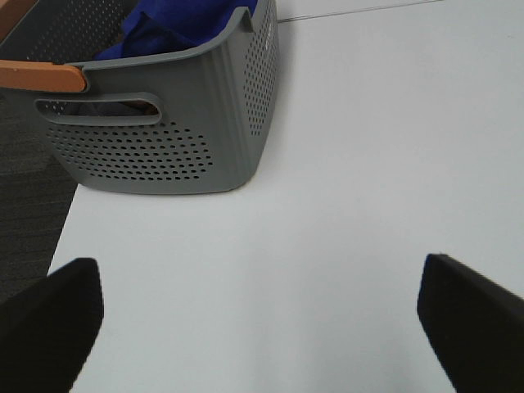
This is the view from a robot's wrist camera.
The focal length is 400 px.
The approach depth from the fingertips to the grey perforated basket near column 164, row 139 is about 280 millimeters.
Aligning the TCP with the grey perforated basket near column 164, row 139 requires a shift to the left.
